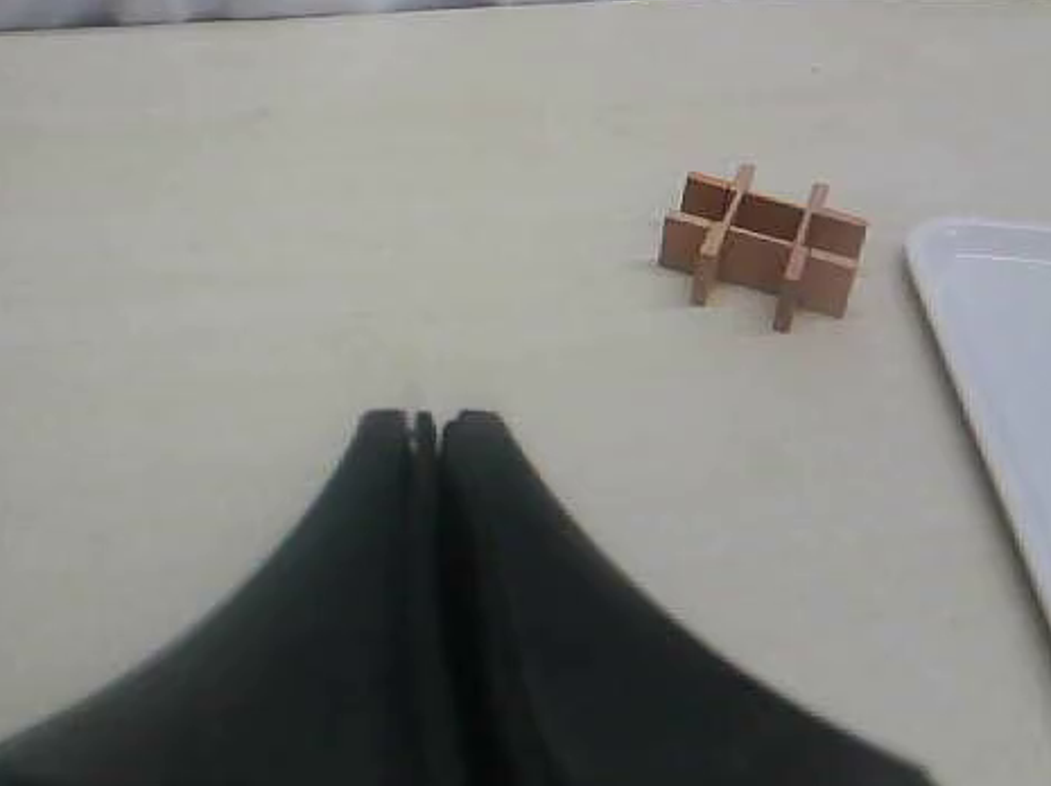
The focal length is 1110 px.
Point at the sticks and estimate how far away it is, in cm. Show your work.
Position in the image: (758, 260)
Opposite edges: (666, 216), (856, 273)
Apparent size = √((856 − 666)² + (273 − 216)²) = 198 px
Real size ≈ 7.6 cm
Depth = focal length × real size / apparent size = 1110 × 7.6 / 198 = 42.6 cm
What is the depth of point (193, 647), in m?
0.071
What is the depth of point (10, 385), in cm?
39.0
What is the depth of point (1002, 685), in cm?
29.8
